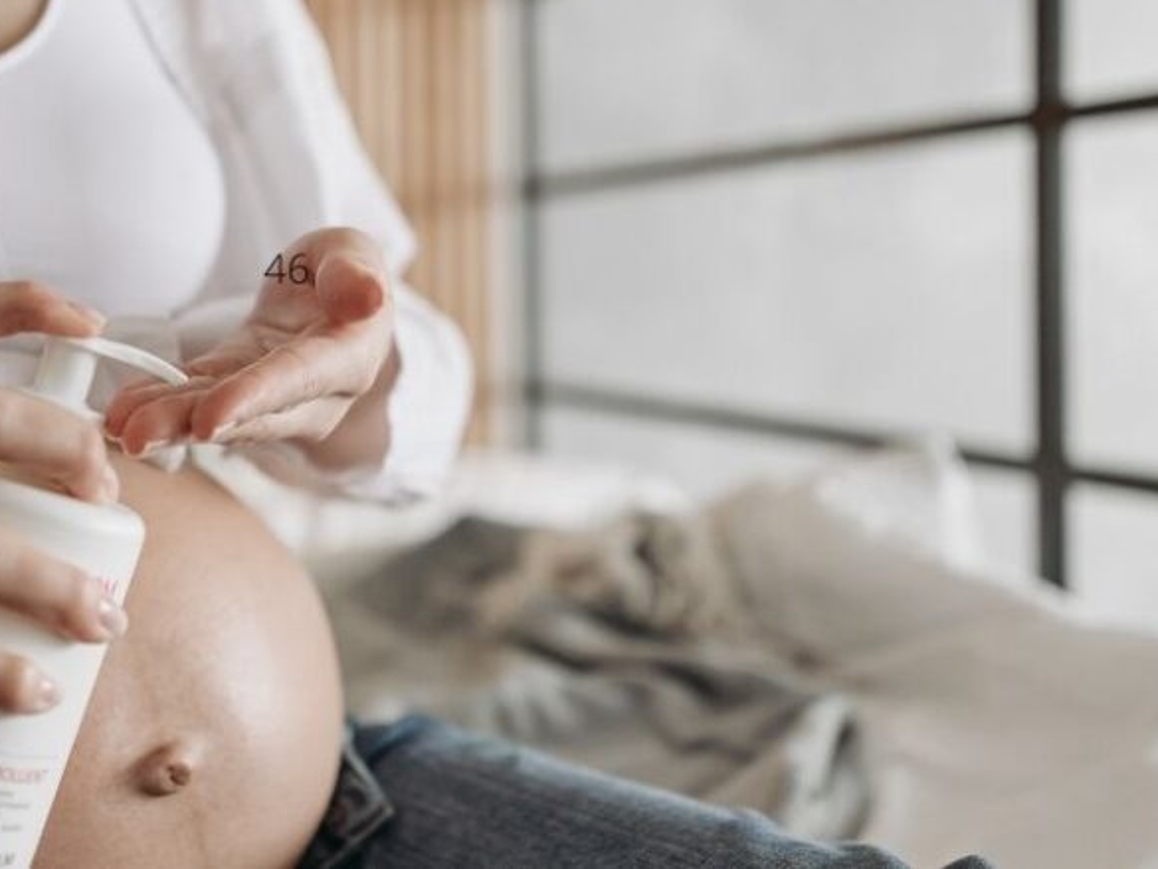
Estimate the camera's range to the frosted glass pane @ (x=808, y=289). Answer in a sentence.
The camera is 8.3 ft from the frosted glass pane @ (x=808, y=289).
